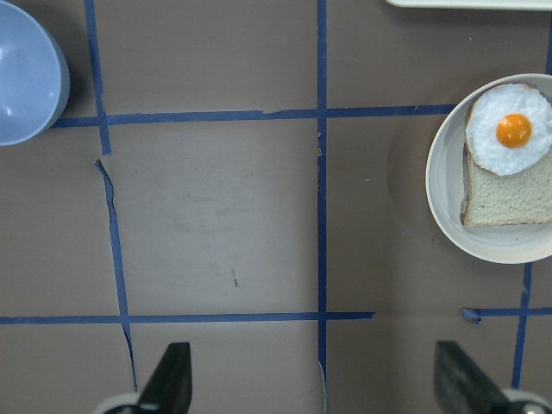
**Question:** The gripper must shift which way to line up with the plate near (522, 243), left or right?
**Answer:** right

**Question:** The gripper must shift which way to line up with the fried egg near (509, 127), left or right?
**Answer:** right

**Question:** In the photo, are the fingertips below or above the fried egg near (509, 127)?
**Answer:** below

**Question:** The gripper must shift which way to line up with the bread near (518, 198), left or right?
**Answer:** right

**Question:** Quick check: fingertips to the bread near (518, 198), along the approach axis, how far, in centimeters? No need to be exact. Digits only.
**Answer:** 28

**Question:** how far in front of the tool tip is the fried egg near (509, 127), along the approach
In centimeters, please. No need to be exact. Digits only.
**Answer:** 25

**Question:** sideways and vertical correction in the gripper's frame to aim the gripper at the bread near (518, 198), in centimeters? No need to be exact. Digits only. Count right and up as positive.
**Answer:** 25, 4

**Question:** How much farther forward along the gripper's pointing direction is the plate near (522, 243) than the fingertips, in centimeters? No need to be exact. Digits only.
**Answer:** 29

